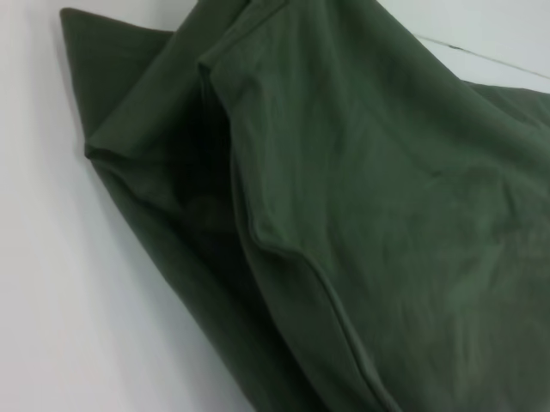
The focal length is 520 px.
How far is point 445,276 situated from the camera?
0.995ft

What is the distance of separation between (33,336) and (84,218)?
0.05 metres

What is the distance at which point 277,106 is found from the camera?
0.755 ft

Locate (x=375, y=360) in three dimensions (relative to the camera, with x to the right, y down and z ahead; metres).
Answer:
(0.051, 0.073, 0.254)

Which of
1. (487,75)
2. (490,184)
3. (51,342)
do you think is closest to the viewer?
(51,342)

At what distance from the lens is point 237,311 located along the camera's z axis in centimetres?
21.8

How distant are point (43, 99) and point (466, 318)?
0.807 feet

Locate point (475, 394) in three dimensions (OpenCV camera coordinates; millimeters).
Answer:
(110, 99, 282)

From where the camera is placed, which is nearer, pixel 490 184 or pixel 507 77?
pixel 490 184

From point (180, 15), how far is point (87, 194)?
0.383 ft

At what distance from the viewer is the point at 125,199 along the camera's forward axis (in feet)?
0.70

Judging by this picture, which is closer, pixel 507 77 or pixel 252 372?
pixel 252 372

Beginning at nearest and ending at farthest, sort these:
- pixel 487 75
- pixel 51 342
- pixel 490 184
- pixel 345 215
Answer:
1. pixel 51 342
2. pixel 345 215
3. pixel 490 184
4. pixel 487 75

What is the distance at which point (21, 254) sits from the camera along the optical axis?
194mm

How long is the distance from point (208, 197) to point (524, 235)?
0.791ft

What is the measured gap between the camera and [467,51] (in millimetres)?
424

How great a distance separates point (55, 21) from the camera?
237 mm

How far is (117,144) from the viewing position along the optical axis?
0.21m

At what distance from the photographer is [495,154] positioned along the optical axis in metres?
0.37

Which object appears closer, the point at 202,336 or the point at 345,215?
the point at 202,336

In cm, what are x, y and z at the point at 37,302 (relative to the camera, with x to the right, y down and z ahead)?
(-8.4, 3.4, 19.1)

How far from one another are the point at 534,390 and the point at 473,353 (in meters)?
0.05

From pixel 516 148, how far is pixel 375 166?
144 mm
